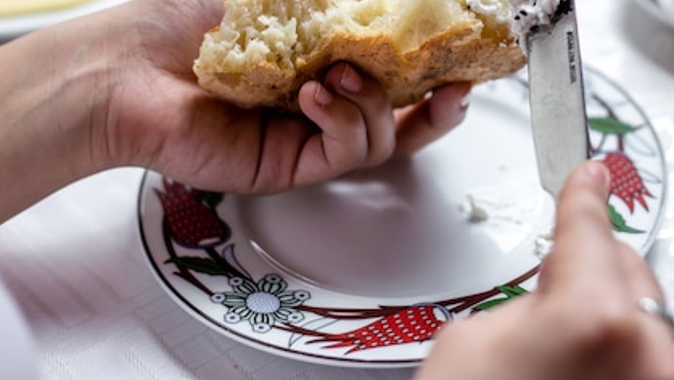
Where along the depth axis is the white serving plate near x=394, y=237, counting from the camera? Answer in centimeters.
~61.5 centimeters.
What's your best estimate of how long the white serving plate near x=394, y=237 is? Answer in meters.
~0.193 meters.
